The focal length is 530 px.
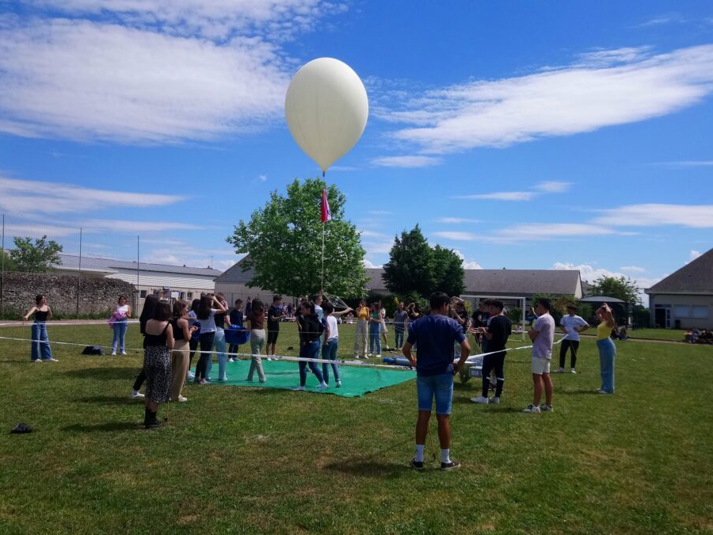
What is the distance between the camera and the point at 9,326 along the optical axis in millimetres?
24959

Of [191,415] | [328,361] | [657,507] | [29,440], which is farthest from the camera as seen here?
[328,361]

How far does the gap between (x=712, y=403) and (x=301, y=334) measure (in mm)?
8038

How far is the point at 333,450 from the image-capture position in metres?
6.34

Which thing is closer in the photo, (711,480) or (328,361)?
(711,480)

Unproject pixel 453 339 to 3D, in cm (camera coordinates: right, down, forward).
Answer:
(106, 79, 582)

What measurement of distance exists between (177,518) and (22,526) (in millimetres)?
1181

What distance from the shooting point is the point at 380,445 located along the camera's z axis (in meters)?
6.60

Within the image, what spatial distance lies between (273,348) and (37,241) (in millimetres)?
60468

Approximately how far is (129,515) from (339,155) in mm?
8849

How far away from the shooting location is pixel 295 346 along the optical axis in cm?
1905

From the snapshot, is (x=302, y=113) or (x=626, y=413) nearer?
(x=626, y=413)

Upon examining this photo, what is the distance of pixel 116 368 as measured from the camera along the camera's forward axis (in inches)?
489

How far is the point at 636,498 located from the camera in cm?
510

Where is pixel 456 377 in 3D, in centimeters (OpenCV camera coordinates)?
(236, 259, 1248)

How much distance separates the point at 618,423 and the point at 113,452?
7179 mm

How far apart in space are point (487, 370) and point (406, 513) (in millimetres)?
5426

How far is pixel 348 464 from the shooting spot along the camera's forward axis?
230 inches

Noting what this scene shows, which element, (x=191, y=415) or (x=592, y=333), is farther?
(x=592, y=333)

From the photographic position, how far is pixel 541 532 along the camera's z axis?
4288 millimetres

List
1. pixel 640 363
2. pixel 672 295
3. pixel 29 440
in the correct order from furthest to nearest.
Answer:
pixel 672 295 > pixel 640 363 > pixel 29 440

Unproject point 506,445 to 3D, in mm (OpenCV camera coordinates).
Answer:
(1909, 2258, 6758)

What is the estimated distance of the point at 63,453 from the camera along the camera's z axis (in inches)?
237
